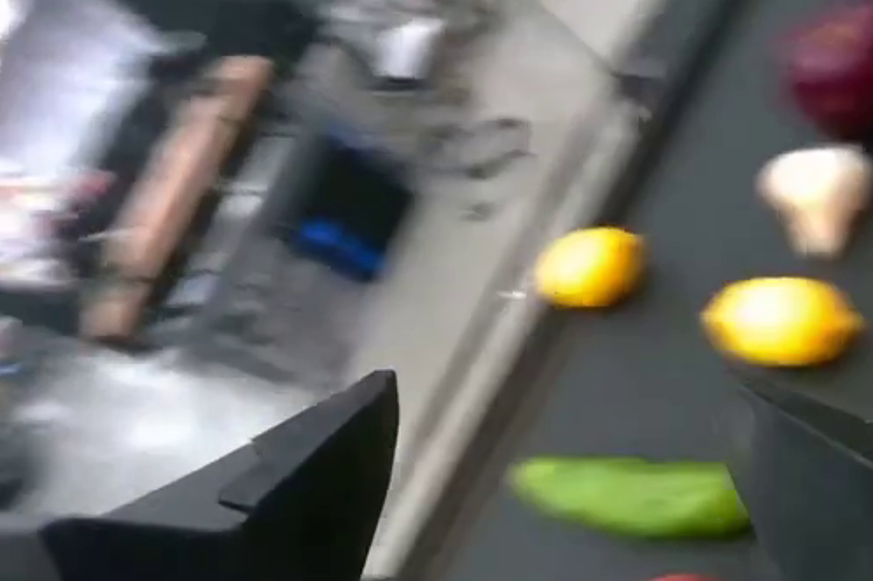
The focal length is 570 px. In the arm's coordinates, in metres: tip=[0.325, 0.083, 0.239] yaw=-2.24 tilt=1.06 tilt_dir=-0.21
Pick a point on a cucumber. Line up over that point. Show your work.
Cucumber: at (628, 499)
Where the gripper would land: (850, 555)
Offset right in the image ≈ -0.102 m
Offset up in the image ≈ 0.037 m
Image right, in the arm's axes = (cos(yaw), sin(yaw)) = (cos(-2.24), sin(-2.24)) = (-0.620, -0.784)
Image up, in the arm's axes = (-sin(yaw), cos(yaw)) = (0.784, -0.620)
Move = offset right · image right + offset up · image up = -0.102 · (-0.620, -0.784) + 0.037 · (0.784, -0.620) = (0.092, 0.057) m
New position = tip + move = (0.325, 0.083) + (0.092, 0.057) = (0.417, 0.140) m
Length of the move = √(0.092² + 0.057²) = 0.108 m
Lined up before the move (within 0.02 m)? 0.108 ≥ 0.02, so no
